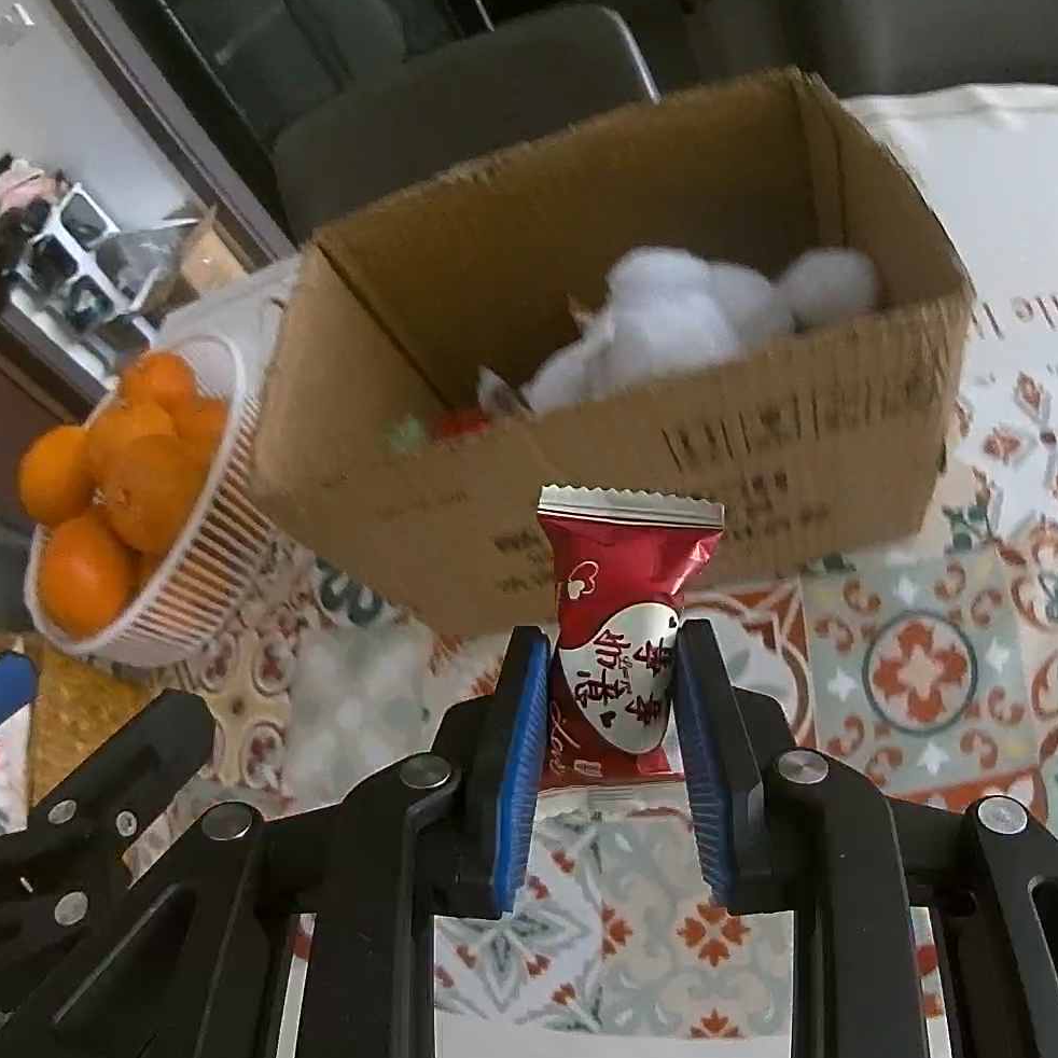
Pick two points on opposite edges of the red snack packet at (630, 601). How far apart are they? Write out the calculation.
Actual size ~ 5.5 cm
Edge pixels: (630, 491), (630, 783)
Apparent size = 783 - 491 = 292 px
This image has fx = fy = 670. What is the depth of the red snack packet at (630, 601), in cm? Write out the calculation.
Distance = focal length * actual size / apparent size = 670 * 5.5 / 292 = 12.6 cm
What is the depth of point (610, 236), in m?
0.30
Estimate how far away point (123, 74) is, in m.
1.02
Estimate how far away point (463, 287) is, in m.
0.31
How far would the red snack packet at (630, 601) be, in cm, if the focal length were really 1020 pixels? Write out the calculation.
Distance = focal length * actual size / apparent size = 1020 * 5.5 / 292 = 19.2 cm
